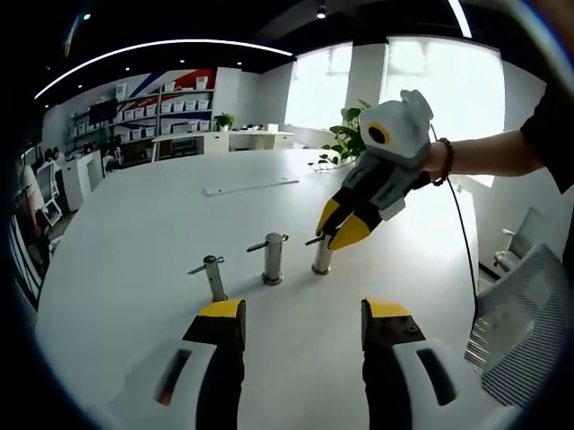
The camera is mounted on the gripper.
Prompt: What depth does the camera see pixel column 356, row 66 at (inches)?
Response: 86.6 in.

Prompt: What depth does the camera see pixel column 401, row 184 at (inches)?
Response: 7.2 in.

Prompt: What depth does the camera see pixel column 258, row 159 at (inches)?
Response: 34.1 in.

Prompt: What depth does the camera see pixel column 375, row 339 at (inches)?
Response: 2.6 in.

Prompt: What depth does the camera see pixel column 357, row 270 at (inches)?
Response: 10.4 in.

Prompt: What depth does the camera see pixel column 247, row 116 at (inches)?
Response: 189.7 in.

